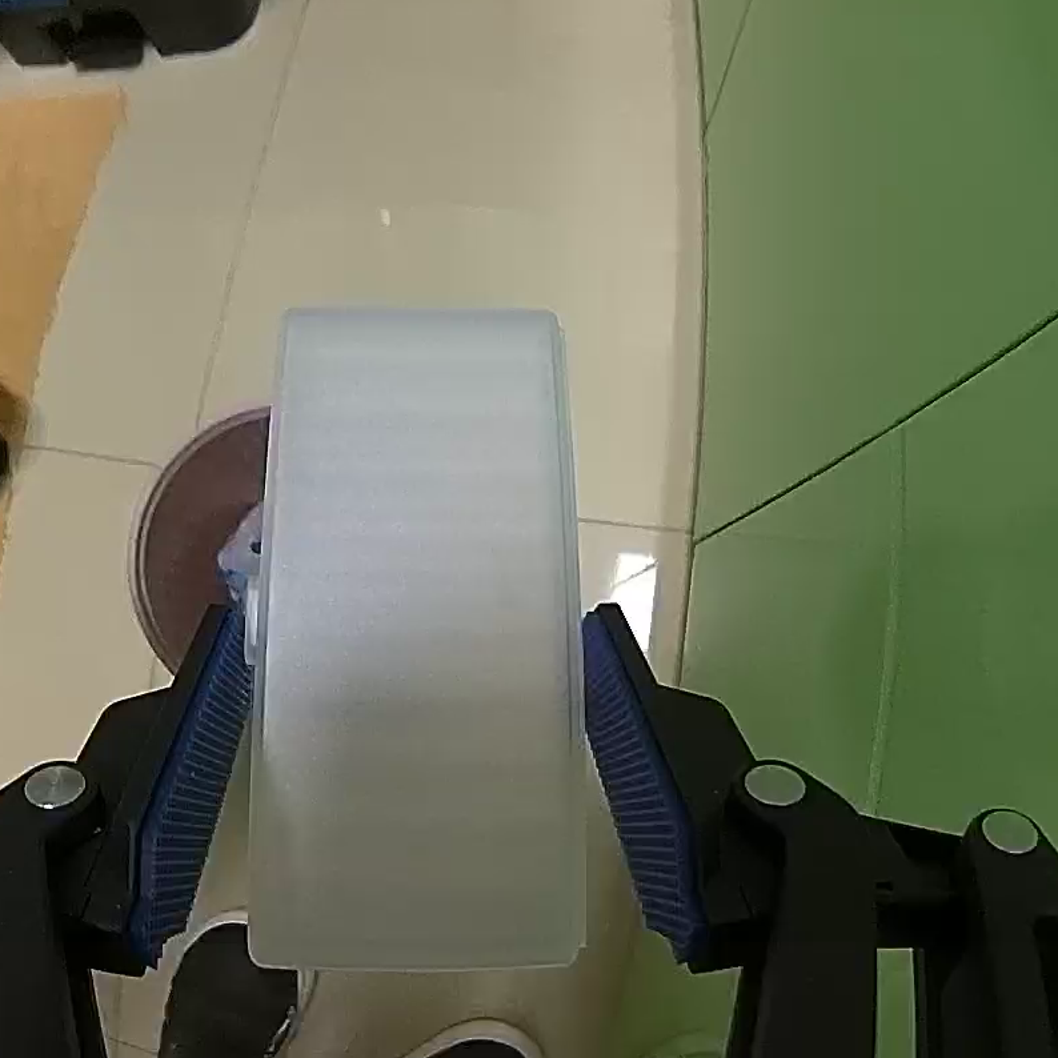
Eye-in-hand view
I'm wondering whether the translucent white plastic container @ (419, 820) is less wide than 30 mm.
No.
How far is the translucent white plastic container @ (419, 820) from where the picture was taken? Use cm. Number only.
10.6
